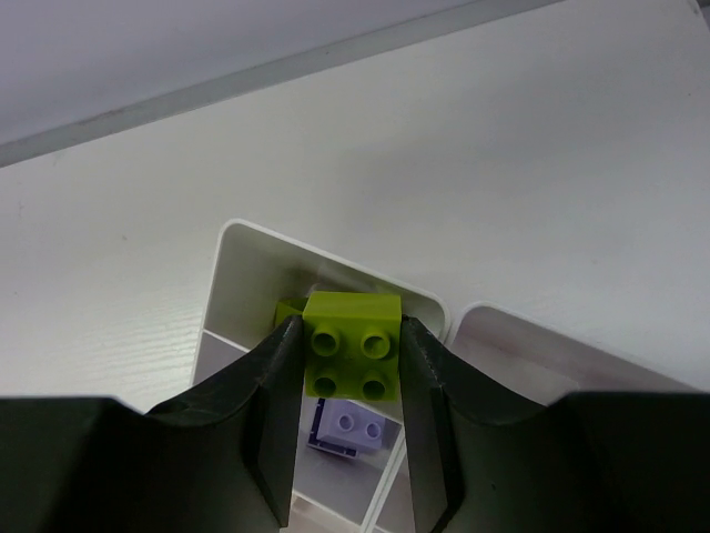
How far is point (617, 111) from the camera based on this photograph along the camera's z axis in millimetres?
286

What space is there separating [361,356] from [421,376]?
0.145ft

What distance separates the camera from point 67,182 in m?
0.35

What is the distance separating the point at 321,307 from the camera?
0.464 feet

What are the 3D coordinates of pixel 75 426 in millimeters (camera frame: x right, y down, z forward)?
(-22, 13, 35)

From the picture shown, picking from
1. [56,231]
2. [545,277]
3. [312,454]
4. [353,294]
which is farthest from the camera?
[56,231]

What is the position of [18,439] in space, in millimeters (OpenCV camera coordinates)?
(-25, 13, 33)

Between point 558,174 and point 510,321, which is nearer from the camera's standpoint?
point 510,321

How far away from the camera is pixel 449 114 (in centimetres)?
30.5

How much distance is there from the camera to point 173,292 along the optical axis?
31.5cm

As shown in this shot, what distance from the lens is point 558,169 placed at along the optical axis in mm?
285

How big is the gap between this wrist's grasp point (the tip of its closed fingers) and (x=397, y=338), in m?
0.02

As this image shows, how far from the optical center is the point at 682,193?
0.27m

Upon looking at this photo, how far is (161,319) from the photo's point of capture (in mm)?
313

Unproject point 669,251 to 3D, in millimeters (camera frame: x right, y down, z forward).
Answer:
(195, -8, 264)

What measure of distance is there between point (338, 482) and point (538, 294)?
0.16 meters

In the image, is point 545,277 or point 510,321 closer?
point 510,321

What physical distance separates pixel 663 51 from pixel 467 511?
1.129ft

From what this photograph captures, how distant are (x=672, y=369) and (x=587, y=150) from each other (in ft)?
0.47

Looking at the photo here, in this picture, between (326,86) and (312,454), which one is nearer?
(312,454)

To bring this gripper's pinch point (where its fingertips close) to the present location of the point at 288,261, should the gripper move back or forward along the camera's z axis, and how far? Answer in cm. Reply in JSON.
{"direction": "forward", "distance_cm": 7.5}

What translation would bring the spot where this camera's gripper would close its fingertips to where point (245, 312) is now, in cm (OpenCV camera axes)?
(-5.2, 0.3, 6.7)

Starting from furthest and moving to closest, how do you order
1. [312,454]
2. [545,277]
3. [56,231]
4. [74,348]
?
[56,231] → [74,348] → [545,277] → [312,454]

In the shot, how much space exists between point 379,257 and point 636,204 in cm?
16.5

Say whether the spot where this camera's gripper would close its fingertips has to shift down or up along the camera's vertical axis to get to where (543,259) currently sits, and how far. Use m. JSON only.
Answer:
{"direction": "up", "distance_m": 0.024}

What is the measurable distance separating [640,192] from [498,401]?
0.26m

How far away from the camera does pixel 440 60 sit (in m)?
0.32
